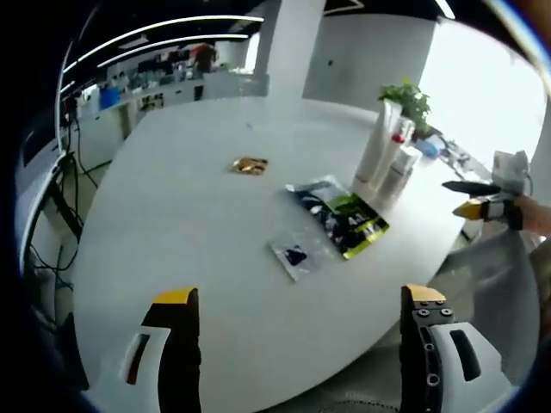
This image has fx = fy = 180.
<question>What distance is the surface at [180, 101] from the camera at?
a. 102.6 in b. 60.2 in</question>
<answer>b</answer>
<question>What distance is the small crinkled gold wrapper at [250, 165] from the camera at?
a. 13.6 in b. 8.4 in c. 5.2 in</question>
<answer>a</answer>
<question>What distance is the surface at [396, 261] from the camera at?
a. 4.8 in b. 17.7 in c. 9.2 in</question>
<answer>c</answer>
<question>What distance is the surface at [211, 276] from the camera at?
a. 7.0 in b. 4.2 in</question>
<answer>a</answer>
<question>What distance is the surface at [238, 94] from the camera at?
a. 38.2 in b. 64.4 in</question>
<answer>a</answer>
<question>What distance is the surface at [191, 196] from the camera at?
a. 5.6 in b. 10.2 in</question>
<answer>b</answer>
